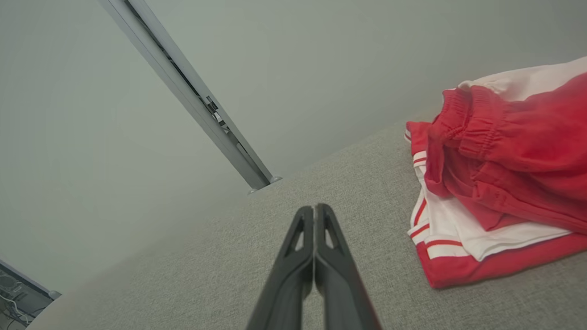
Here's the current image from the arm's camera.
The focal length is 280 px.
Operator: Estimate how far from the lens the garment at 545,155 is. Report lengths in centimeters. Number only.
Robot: 17
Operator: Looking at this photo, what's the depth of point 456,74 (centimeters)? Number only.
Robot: 60
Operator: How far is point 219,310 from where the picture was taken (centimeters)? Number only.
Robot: 26
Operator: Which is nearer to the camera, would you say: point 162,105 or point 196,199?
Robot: point 162,105
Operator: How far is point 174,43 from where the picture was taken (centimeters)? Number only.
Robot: 63
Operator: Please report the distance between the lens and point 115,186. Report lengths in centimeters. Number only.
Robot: 79
